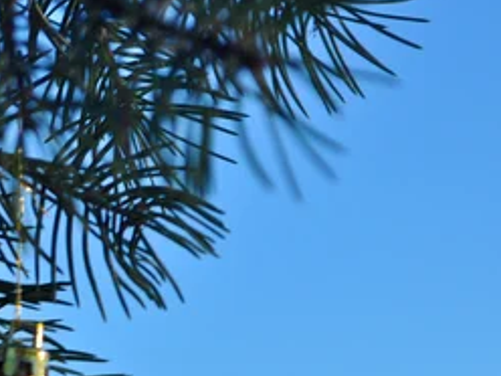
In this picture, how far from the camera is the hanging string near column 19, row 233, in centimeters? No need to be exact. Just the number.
50
